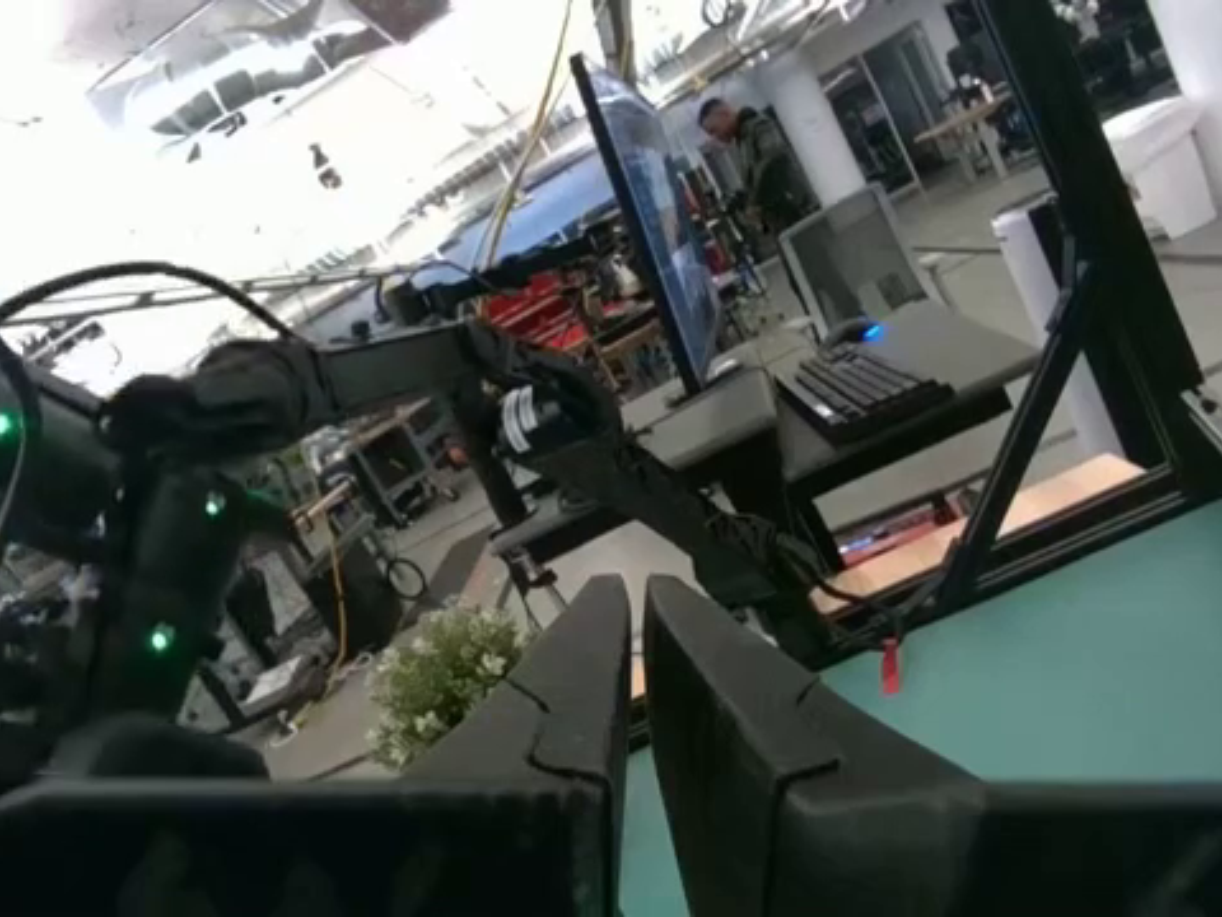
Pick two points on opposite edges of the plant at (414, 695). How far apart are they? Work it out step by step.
Actual span ≈ 14.8 cm
Edge pixels: (369, 740), (497, 613)
Apparent span = √((497 - 369)² + (740 - 613)²) = 180 px
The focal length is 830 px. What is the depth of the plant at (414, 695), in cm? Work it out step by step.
Depth = focal length · actual span / apparent span = 830 · 14.8 / 180 = 68.2 cm
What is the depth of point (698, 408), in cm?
132.1
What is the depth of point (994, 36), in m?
0.618
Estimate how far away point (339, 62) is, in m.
4.687
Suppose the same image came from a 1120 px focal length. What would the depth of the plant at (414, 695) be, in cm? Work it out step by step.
Depth = focal length · actual span / apparent span = 1120 · 14.8 / 180 = 92.1 cm
